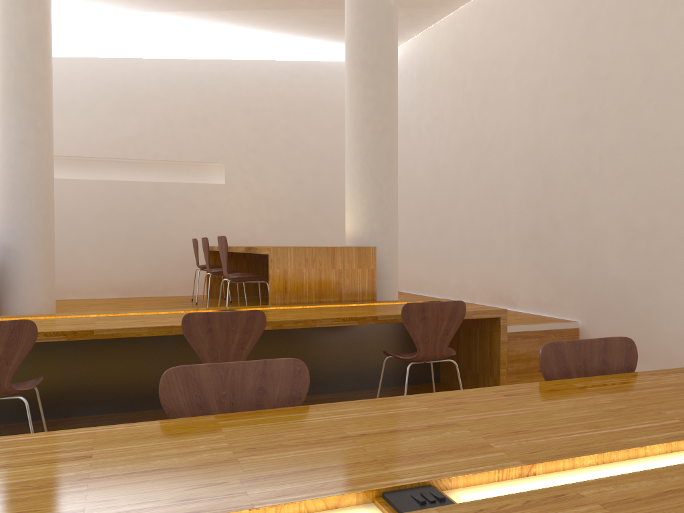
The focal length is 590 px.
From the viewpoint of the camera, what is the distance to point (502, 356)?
360cm

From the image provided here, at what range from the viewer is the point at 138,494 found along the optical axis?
94cm

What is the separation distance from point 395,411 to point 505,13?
521 cm

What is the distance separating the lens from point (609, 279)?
4.46 meters

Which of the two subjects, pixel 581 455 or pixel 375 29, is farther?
pixel 375 29

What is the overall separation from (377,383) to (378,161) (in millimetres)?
1697

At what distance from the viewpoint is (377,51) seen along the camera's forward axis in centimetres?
458

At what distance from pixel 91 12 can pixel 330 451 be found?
690cm

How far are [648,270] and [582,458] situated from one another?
3472 millimetres

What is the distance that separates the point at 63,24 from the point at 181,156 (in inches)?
77.5

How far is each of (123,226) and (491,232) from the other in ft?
13.8

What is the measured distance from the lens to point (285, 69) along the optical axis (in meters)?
7.63

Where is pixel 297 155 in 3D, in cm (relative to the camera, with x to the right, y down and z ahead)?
(-58, -132, 771)

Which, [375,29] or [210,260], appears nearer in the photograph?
[375,29]

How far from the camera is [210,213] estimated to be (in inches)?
289

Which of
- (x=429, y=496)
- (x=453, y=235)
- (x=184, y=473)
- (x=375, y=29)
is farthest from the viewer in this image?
(x=453, y=235)

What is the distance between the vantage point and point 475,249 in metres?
6.15

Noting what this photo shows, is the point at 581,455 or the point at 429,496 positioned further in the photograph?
the point at 581,455

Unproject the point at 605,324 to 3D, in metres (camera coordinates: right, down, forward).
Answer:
(2.00, 0.52, 4.50)

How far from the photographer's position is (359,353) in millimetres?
4058

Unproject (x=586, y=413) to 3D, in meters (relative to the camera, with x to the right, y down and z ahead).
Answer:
(0.57, 0.37, 1.39)

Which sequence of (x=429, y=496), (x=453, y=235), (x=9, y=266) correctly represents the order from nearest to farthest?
(x=429, y=496)
(x=9, y=266)
(x=453, y=235)

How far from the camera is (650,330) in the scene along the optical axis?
4.12 meters
